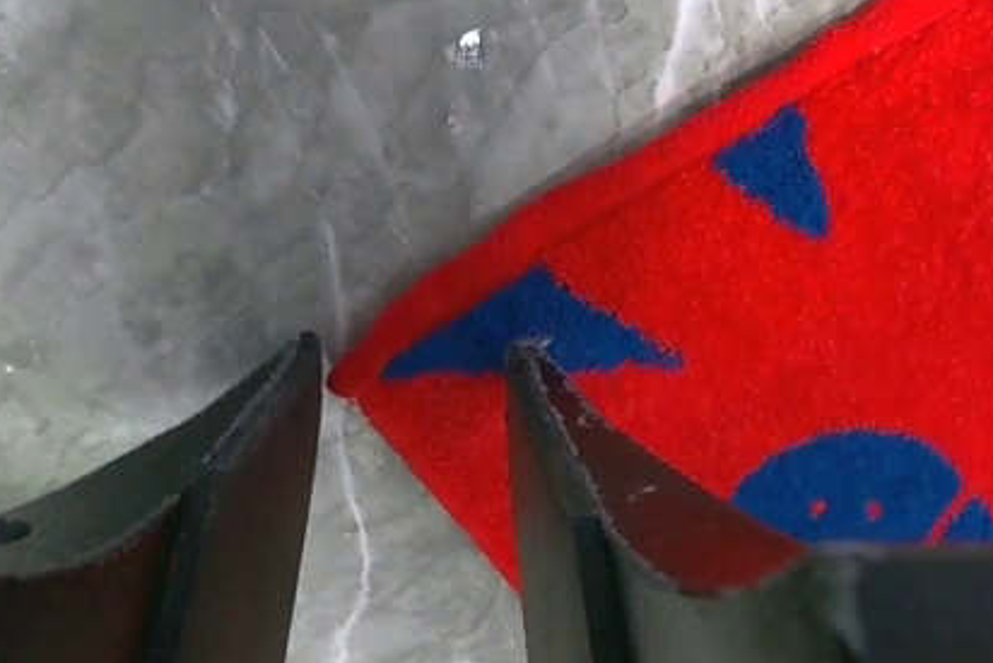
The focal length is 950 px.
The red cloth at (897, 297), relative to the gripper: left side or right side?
Right, that's it.
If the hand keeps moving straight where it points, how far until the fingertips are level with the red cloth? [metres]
0.022m.
